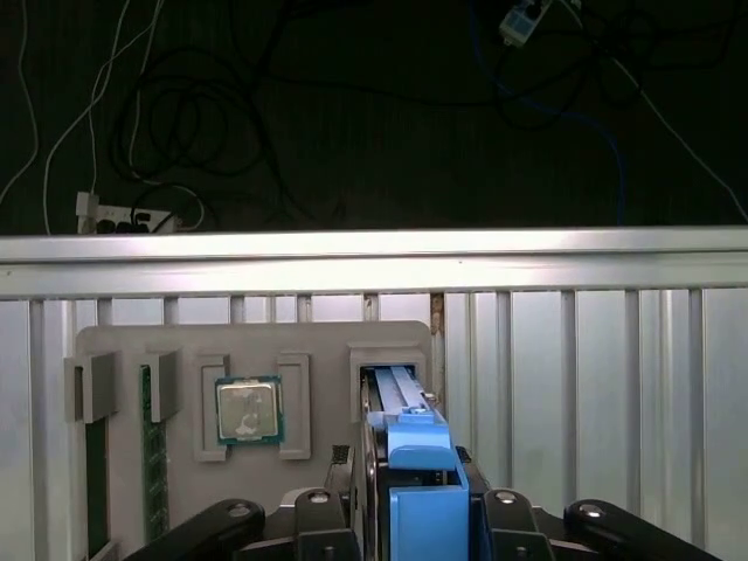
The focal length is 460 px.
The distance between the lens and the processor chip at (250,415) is 0.26 meters.
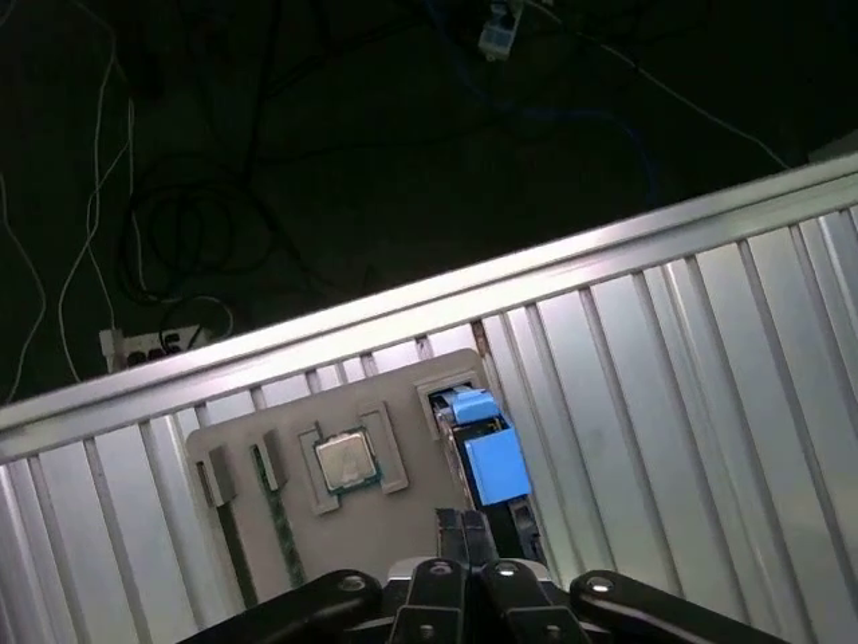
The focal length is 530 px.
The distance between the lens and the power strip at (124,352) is 1.18 meters.
